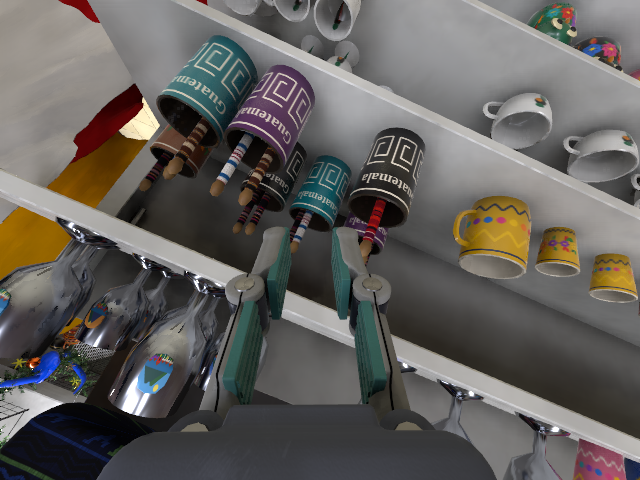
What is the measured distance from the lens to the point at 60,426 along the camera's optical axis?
20.6 cm

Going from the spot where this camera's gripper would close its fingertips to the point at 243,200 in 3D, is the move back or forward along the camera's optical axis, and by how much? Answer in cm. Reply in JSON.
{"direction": "forward", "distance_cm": 14.3}

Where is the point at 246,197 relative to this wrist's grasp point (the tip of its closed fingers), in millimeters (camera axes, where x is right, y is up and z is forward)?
(-74, 57, 144)

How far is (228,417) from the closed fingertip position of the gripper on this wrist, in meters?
0.09

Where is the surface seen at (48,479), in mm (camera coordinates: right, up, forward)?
(-202, -178, 193)

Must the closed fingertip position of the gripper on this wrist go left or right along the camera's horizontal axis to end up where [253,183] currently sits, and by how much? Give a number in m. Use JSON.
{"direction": "left", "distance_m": 0.068}

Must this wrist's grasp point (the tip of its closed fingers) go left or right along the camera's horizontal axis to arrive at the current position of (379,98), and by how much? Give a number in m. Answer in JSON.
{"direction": "right", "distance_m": 0.074}

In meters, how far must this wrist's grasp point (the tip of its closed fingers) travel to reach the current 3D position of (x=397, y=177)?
0.21

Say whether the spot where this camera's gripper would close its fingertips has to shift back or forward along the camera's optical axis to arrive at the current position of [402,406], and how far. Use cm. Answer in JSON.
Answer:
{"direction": "back", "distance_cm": 6.4}

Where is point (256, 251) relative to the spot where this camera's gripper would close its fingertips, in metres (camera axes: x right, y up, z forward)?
(-0.128, -0.013, 0.409)

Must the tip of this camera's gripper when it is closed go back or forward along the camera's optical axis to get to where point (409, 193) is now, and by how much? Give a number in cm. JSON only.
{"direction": "forward", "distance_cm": 17.0}

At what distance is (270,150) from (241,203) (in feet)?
0.24

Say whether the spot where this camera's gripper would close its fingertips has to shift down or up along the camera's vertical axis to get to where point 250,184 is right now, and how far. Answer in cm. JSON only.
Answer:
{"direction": "up", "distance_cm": 7.2}

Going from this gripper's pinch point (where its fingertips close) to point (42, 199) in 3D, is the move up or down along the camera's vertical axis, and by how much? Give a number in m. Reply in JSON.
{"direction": "up", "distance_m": 0.043}

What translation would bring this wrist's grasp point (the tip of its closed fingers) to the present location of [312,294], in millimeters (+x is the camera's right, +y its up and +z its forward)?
(-11, -102, 404)

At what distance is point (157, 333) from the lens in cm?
21.7

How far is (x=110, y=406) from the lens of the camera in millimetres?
667

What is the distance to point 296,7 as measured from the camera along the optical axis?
1.352ft
